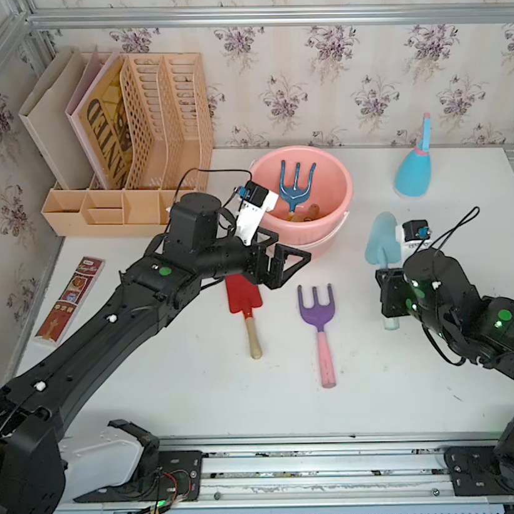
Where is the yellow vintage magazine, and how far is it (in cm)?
(104, 122), 96.9 cm
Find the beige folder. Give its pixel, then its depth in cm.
(44, 114), 86.9 cm
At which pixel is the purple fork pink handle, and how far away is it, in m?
(317, 314), 0.915 m
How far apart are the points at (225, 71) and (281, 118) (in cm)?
19.6
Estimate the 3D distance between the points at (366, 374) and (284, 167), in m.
0.449
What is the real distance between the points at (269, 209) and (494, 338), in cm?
34.9
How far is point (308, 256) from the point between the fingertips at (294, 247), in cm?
5.1
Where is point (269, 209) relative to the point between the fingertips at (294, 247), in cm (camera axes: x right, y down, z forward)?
-3.9, -6.7, -6.6
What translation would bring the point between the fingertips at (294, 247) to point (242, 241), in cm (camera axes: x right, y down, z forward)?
-7.8, -1.8, -7.2
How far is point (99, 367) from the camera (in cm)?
56.6
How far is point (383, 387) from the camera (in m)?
0.847
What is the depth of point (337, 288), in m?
0.966
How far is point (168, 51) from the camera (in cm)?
106.5
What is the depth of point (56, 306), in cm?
92.2
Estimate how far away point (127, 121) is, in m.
1.047
